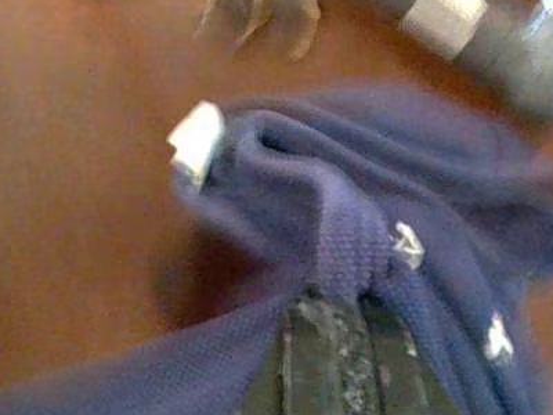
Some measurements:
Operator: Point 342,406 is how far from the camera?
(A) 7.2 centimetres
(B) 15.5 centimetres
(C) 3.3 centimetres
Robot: A
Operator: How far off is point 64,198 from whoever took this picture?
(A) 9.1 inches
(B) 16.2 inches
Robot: A
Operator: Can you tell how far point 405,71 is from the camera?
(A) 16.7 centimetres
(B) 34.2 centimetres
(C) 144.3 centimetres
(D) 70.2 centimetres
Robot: B
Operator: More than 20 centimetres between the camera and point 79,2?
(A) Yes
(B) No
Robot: A
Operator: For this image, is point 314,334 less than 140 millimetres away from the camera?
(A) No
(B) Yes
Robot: B
